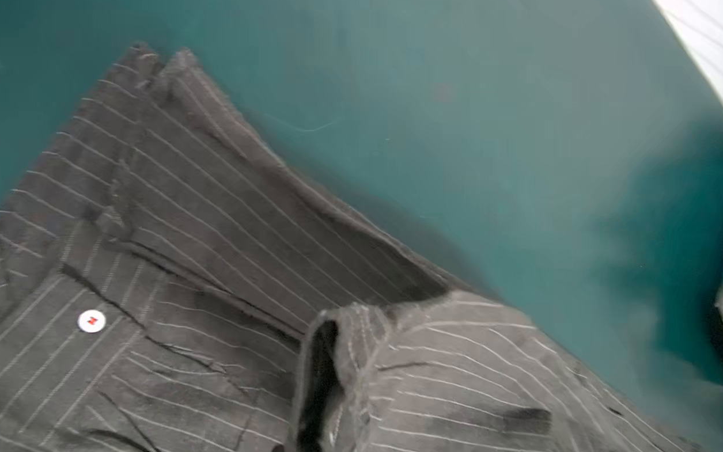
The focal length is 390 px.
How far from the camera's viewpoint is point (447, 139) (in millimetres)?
326

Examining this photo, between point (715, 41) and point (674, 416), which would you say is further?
point (715, 41)

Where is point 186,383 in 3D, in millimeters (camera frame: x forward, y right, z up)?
(199, -99, -83)

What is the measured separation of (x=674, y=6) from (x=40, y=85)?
2.087 feet

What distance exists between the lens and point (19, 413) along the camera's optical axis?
147 mm

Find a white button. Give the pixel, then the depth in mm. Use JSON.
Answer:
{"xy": [91, 319], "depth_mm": 170}

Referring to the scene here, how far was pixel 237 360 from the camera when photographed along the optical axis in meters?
0.213

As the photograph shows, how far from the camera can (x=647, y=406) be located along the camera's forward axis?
436 mm

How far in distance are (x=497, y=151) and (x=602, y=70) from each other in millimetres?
177

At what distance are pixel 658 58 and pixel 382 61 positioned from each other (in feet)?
1.239

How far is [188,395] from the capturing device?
19.7 centimetres

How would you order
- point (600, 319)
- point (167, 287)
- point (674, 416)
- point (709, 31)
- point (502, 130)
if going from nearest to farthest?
point (167, 287), point (502, 130), point (600, 319), point (674, 416), point (709, 31)

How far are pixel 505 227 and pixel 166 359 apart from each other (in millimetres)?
281

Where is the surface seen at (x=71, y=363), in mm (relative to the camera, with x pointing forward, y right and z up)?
(163, -141, -62)

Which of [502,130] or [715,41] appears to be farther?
[715,41]

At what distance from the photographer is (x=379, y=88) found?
29.5cm

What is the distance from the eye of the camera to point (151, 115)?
20.5cm

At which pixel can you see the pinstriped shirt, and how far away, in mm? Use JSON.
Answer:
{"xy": [190, 276], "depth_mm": 202}

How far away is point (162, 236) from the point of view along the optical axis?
0.201 m
